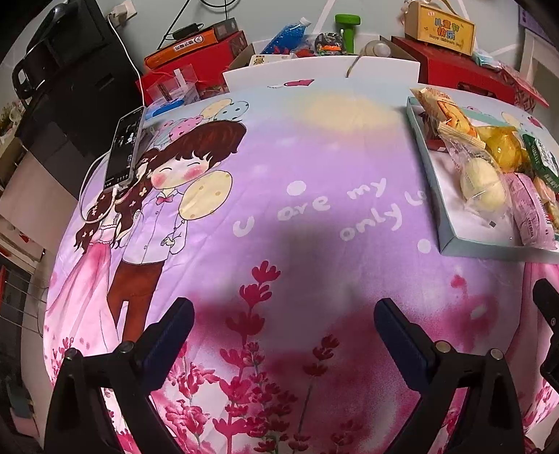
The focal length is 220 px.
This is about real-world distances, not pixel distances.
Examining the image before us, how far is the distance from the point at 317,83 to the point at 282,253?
1.076 ft

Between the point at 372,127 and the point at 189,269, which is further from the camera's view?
the point at 372,127

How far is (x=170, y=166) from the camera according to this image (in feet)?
0.917

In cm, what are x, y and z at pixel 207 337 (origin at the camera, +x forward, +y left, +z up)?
(15.8, 5.9, -8.9)

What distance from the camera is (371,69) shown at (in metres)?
0.332

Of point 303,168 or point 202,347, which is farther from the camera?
point 303,168

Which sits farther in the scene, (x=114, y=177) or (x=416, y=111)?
(x=114, y=177)

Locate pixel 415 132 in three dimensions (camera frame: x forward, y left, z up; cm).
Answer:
(21.9, -16.6, 11.8)

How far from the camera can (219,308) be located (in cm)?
17.0

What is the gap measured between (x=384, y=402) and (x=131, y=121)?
0.521 meters

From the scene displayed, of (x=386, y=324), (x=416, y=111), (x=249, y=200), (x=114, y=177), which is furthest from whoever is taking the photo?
(x=114, y=177)

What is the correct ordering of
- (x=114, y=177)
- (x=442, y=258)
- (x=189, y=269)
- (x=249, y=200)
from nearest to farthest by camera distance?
1. (x=442, y=258)
2. (x=189, y=269)
3. (x=249, y=200)
4. (x=114, y=177)

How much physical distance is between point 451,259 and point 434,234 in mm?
28

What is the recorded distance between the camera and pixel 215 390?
0.133 metres

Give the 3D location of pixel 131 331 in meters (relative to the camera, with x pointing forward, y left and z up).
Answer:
(0.171, 0.151, -0.103)

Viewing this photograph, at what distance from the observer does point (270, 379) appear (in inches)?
5.25

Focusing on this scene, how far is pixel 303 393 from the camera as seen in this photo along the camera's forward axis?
124 mm

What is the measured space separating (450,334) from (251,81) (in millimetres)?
506

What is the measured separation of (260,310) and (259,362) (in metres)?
0.041

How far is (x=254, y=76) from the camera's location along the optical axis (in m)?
0.378

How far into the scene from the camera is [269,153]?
25.3 centimetres

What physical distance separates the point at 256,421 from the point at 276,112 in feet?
1.186

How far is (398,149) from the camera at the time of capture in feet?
0.728
